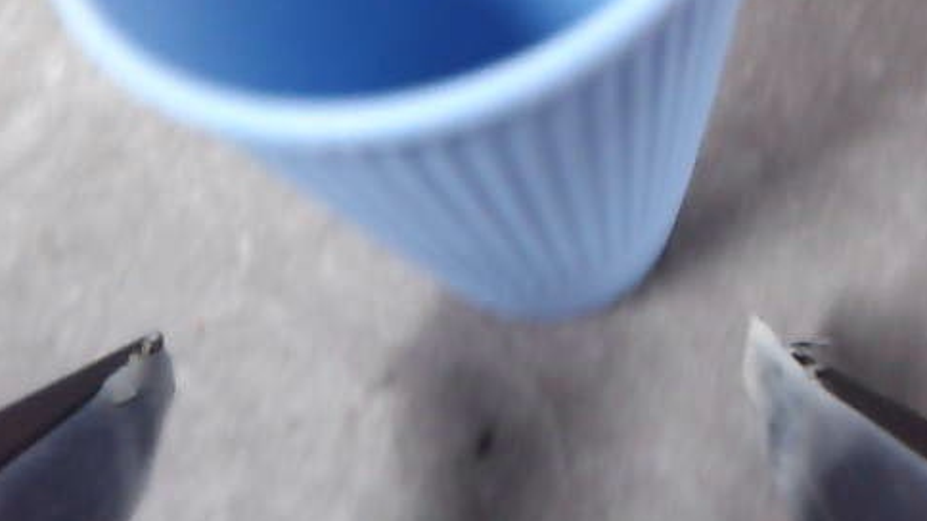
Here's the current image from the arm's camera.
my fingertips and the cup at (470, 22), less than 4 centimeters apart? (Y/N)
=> N
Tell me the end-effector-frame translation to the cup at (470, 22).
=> right by 0.1 centimeters, up by 4.2 centimeters and forward by 5.6 centimeters
